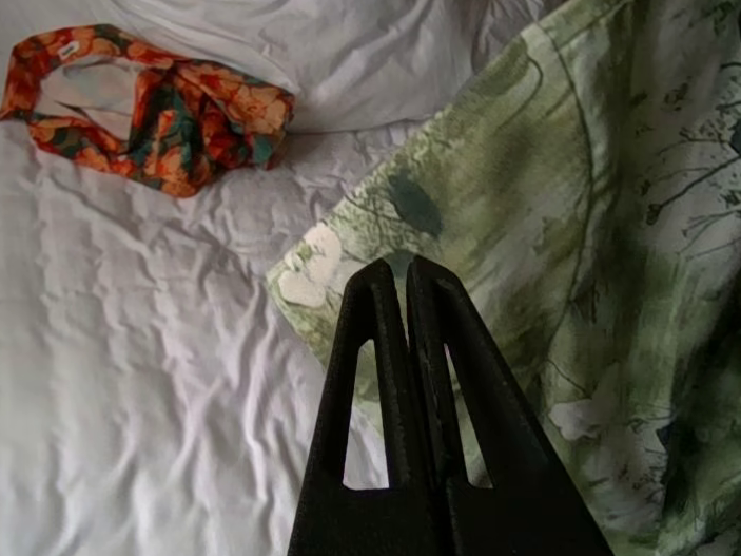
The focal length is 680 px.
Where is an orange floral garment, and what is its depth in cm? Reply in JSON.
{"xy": [210, 112], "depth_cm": 100.2}
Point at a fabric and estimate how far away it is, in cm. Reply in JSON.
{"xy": [706, 180], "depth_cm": 23.5}
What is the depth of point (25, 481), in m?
0.68
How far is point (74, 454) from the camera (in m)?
0.71
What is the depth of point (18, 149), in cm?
103.5
